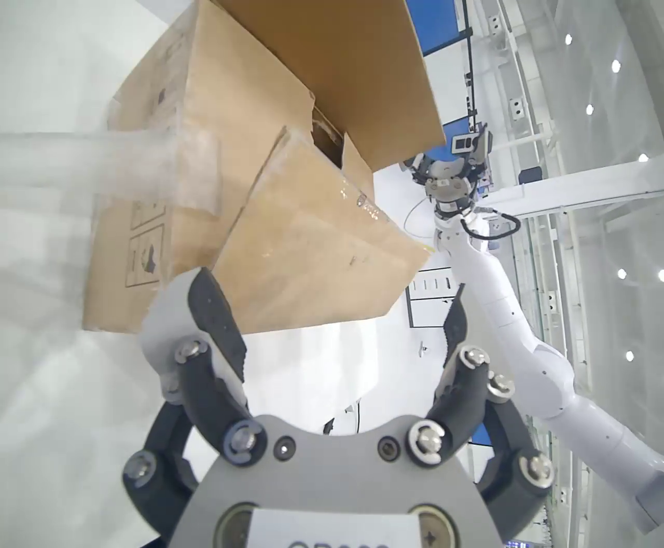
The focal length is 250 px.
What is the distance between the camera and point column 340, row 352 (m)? 0.581 m
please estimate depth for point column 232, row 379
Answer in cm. 8.4 cm
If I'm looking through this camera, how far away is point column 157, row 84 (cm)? 16.7 cm
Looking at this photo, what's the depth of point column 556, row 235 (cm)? 524.1 cm
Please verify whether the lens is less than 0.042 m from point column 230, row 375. No
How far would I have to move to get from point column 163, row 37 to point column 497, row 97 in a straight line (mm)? 6655 mm
